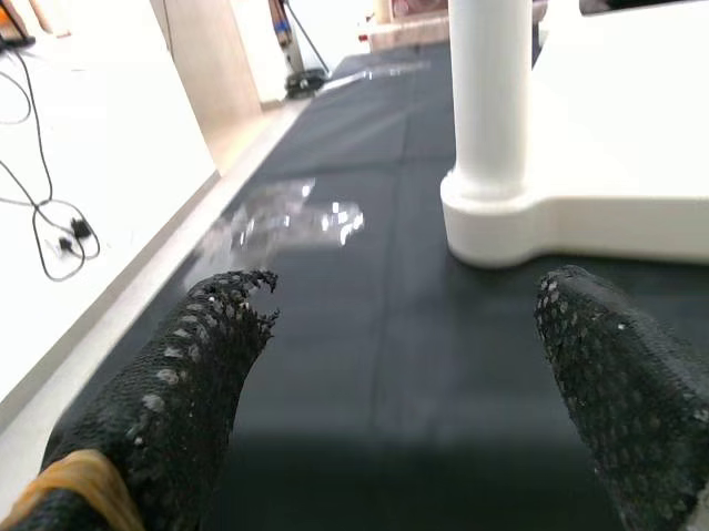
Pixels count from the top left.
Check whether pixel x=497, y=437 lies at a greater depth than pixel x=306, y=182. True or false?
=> False.
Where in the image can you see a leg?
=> x=488, y=99
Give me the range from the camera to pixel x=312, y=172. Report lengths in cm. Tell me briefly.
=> Somewhere near 49.0 cm.
